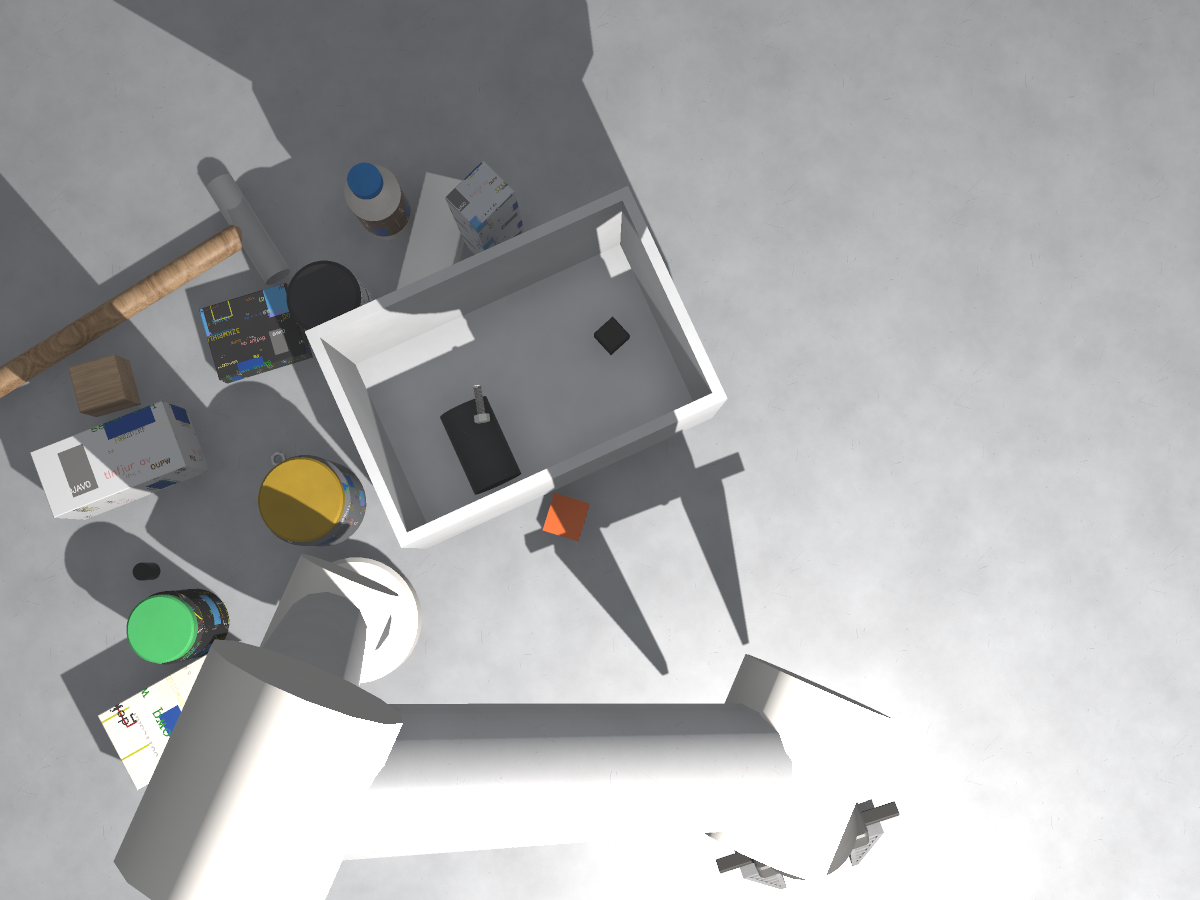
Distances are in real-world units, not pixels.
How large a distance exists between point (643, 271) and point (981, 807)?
1.950 ft

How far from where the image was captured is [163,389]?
1326mm

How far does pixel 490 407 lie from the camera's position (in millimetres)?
1291

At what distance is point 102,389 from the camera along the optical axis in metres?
1.281

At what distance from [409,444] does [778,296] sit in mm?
384

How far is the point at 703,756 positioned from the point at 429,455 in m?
0.675

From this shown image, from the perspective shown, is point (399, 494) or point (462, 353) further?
point (462, 353)

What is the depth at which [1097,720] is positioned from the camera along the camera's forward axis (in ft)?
4.265

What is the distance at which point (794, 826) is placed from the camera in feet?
2.387

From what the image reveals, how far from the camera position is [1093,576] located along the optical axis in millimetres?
1310

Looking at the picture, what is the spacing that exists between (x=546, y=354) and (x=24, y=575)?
542 mm

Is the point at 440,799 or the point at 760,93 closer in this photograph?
the point at 440,799

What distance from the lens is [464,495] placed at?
131.4cm

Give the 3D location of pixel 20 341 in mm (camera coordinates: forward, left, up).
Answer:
(1330, 561, 105)

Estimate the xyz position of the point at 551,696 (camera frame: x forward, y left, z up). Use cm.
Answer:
(130.3, 4.6, -23.4)

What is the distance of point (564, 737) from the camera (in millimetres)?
651

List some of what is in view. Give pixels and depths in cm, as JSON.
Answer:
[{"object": "hammer", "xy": [158, 284], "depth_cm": 130.8}, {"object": "cube", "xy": [611, 335], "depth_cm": 130.1}]

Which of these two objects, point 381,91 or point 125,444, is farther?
point 381,91
